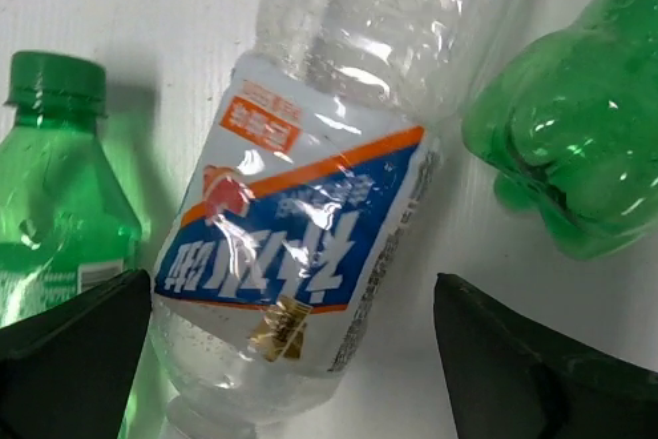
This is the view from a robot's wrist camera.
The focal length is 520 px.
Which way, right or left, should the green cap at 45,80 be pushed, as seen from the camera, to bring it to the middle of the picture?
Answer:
Right.
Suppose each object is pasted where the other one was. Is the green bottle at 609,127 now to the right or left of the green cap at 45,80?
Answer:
Left.
